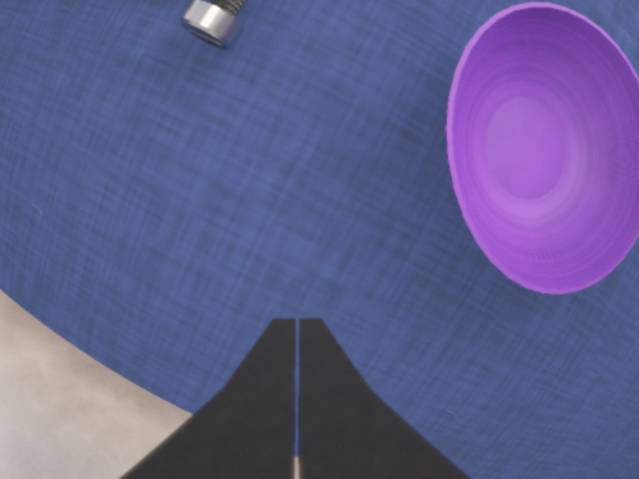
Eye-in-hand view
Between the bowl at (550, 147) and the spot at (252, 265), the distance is twenty-three centimetres.
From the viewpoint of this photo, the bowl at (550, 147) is twenty-one centimetres away.
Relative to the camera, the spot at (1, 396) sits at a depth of twenty-one centimetres.
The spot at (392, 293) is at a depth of twenty-three centimetres.
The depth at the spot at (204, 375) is twenty-four centimetres.
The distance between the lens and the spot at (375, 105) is twenty-one centimetres.
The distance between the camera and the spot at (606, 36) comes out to fifteen centimetres.
